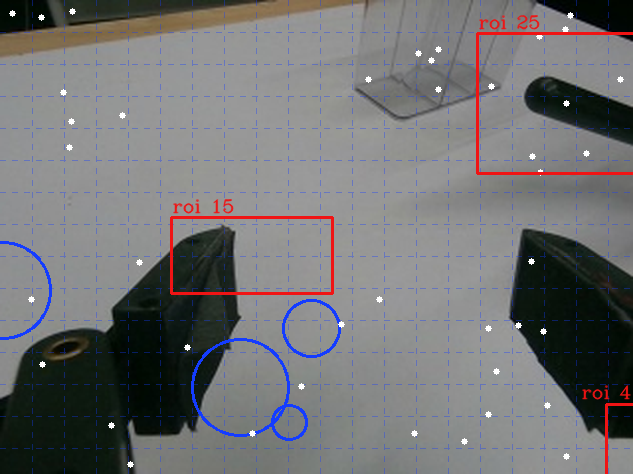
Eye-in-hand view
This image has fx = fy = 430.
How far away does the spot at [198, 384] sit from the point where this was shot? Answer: roughly 77 millimetres
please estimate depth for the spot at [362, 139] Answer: roughly 297 millimetres
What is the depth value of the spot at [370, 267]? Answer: roughly 216 millimetres
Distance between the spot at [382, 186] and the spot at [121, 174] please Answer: roughly 153 millimetres
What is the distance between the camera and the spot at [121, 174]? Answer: roughly 250 millimetres
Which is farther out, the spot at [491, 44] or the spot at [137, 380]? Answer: the spot at [491, 44]
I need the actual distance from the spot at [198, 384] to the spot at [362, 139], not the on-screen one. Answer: roughly 245 millimetres
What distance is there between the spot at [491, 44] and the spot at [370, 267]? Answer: roughly 217 millimetres
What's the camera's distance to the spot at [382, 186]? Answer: roughly 261 millimetres
